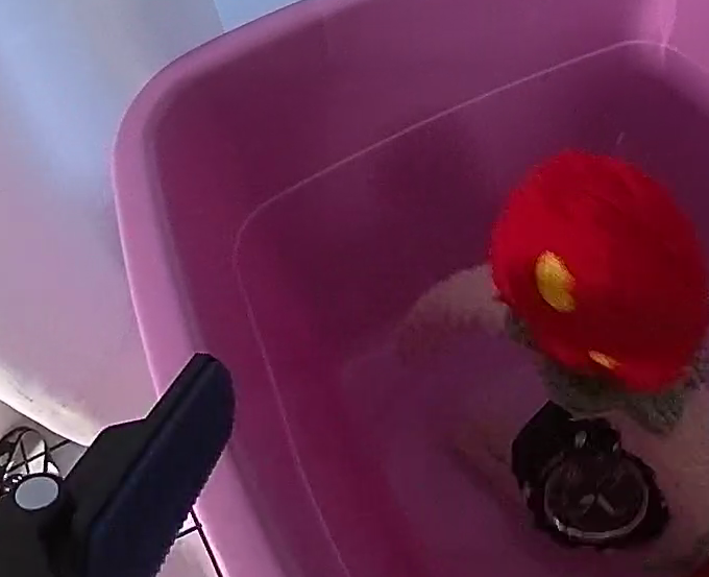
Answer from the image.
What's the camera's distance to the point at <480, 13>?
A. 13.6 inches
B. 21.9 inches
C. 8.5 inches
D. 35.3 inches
C

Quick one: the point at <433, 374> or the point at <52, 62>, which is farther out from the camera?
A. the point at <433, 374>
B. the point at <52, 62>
A

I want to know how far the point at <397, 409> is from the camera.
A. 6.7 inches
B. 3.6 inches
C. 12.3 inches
C

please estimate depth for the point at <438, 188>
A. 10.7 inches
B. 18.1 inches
A

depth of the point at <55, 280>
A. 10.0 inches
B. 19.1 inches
A

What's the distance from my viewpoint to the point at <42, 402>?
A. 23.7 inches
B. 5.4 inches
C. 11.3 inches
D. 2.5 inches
C

